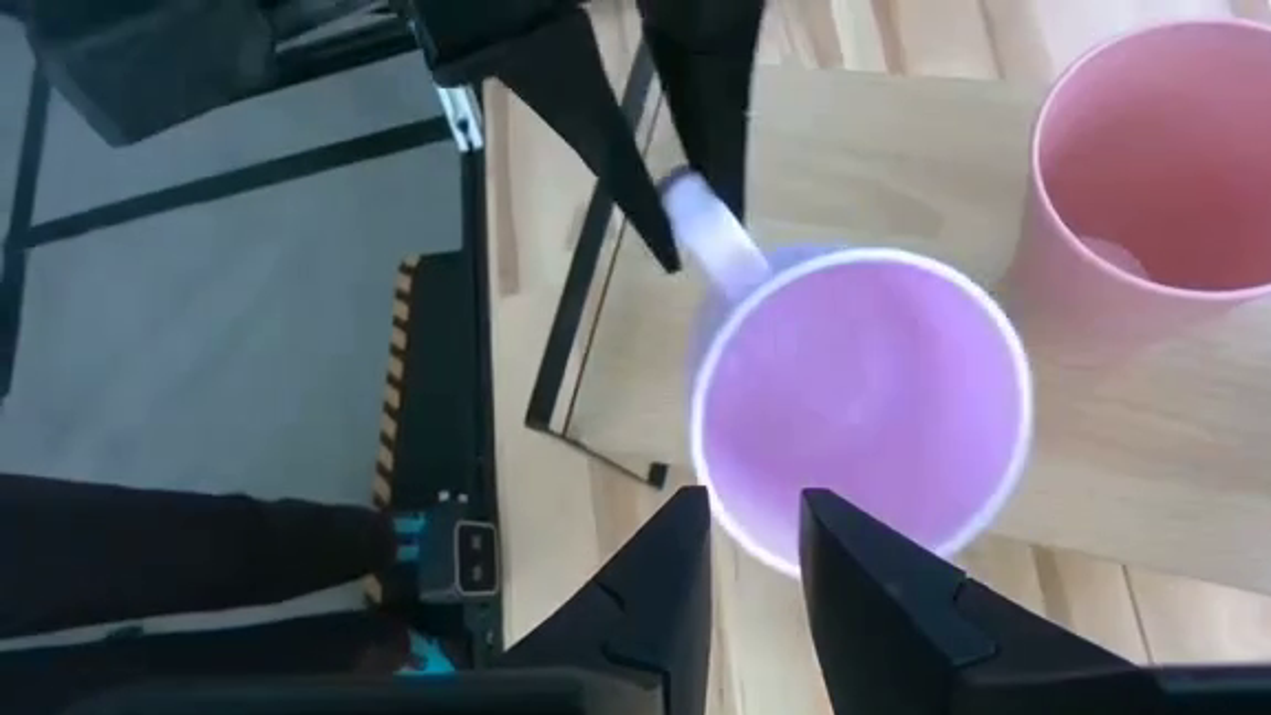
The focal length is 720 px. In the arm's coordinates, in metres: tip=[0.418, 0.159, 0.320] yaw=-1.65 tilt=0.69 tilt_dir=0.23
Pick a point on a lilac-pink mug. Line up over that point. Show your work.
Lilac-pink mug: pixel (859, 398)
Spot straight below the gripper: (846, 574)
Gap right in the image ≈ 0.010 m
Gap up in the image ≈ 0.049 m
Image right, in the arm's axes = (cos(yaw), sin(yaw)) = (cos(-1.65), sin(-1.65)) = (-0.079, -0.997)
Image up, in the arm's axes = (-sin(yaw), cos(yaw)) = (0.997, -0.079)
Move = gap right × image right + gap up × image up = 0.010 × (-0.079, -0.997) + 0.049 × (0.997, -0.079) = (0.048, -0.014) m
Goal = tip + move = (0.418, 0.159) + (0.048, -0.014) = (0.466, 0.145) m
Length of the move = √(0.048² + (-0.014)²) = 0.050 m
Lined up already (within 0.02 m)? 0.050 ≥ 0.02, so no
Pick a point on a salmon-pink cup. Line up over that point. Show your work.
Salmon-pink cup: pixel (1205, 153)
Spot straight below the gripper: (846, 574)
Gap right in the image ≈ 0.114 m
Gap up in the image ≈ 0.113 m
Image right, in the arm's axes = (cos(yaw), sin(yaw)) = (cos(-1.65), sin(-1.65)) = (-0.079, -0.997)
Image up, in the arm's axes = (-sin(yaw), cos(yaw)) = (0.997, -0.079)
Move = gap right × image right + gap up × image up = 0.114 × (-0.079, -0.997) + 0.113 × (0.997, -0.079) = (0.104, -0.123) m
Goal = tip + move = (0.418, 0.159) + (0.104, -0.123) = (0.522, 0.036) m
Length of the move = √(0.104² + (-0.123)²) = 0.161 m
Lined up already (within 0.02 m)? 0.161 ≥ 0.02, so no
